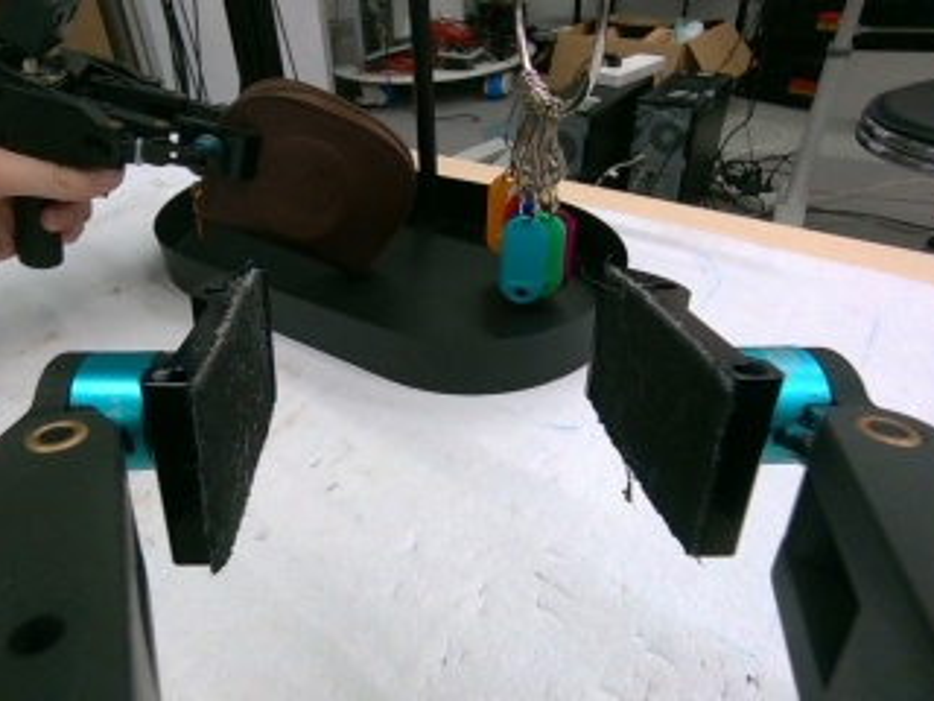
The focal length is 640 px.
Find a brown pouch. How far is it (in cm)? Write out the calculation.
Pixel: (325, 200)
Opposite edges: (288, 244), (338, 97)
Size in the image = sqrt((338 - 288)^2 + (244 - 97)^2) = 155 px
Actual size ≈ 7.9 cm
Distance = focal length * actual size / size in the image = 640 * 7.9 / 155 = 32.6 cm
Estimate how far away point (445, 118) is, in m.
2.62
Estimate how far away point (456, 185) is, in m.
0.40
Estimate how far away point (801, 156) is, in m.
1.52
